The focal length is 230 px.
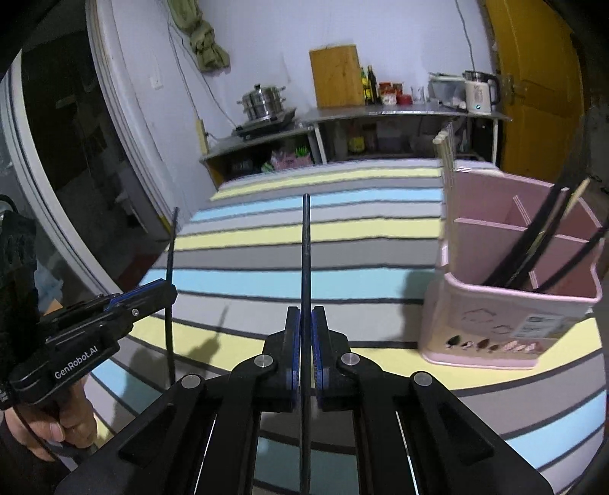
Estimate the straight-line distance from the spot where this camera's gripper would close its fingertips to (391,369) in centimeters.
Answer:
11.8

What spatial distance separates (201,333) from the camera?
27.2 centimetres

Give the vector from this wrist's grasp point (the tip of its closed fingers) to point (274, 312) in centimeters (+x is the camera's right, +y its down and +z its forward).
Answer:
(-3.5, 3.0, 14.3)

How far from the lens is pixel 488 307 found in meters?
0.108

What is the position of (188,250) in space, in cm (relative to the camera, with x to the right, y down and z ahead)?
(-22.8, -1.2, 43.2)

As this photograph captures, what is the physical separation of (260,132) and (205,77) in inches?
29.30

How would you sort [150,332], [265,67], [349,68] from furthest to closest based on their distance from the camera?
[265,67]
[349,68]
[150,332]

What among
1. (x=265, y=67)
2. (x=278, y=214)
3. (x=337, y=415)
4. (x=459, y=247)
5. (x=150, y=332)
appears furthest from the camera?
(x=265, y=67)

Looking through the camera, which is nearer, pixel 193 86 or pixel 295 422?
pixel 295 422

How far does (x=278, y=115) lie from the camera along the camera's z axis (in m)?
1.145

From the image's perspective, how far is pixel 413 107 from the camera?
0.985 m

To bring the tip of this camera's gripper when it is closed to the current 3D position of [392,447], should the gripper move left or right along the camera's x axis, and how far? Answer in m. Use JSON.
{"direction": "right", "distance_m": 0.021}

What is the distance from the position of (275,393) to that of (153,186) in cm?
143.6

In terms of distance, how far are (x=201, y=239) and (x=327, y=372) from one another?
1.436 feet

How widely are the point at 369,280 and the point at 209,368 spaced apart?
21.6cm

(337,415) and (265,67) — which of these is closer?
(337,415)

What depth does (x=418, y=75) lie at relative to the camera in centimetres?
103.0

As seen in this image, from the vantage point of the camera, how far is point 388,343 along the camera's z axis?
206mm

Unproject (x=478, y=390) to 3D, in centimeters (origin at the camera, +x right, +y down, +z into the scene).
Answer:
(15.7, 12.0, 13.9)

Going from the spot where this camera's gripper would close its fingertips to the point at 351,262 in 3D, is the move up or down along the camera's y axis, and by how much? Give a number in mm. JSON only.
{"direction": "up", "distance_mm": 28}

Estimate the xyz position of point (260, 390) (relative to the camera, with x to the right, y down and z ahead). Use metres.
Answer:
(-0.014, 0.043, 0.066)

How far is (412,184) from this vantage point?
409mm

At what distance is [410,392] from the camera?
0.203ft

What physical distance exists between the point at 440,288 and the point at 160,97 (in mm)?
1510

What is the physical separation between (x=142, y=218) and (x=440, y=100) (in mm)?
2500

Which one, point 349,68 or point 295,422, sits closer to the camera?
point 295,422

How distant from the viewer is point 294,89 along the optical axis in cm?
132.3
